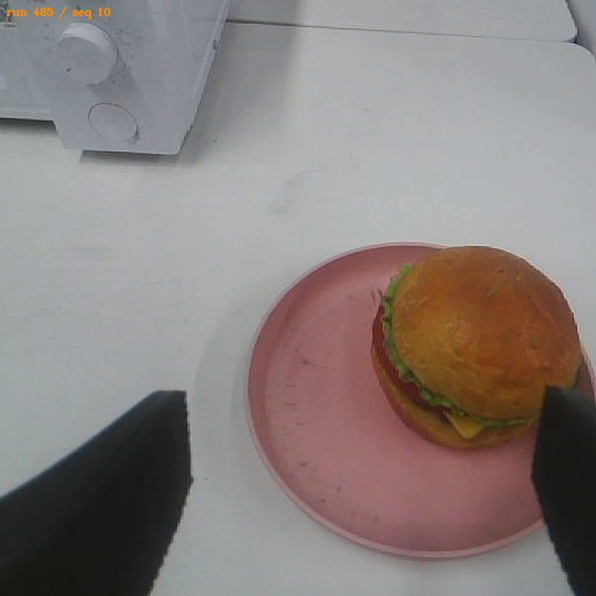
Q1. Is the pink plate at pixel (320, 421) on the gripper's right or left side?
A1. Pretty sure it's left.

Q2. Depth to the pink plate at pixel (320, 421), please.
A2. I'd say 37.9 cm.

